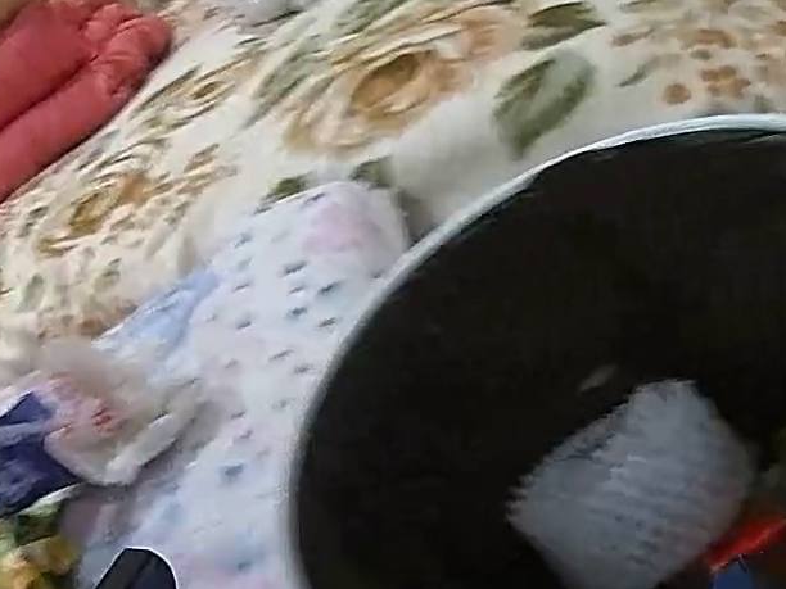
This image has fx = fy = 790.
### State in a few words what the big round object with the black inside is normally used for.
Holding things or rubbish

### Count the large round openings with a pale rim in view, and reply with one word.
One

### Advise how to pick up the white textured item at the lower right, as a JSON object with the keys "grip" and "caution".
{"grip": "pinch it gently from above", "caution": "avoid hitting the surrounding rim or catching the red item beside it"}

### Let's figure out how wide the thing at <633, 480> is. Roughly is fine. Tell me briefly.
8 cm

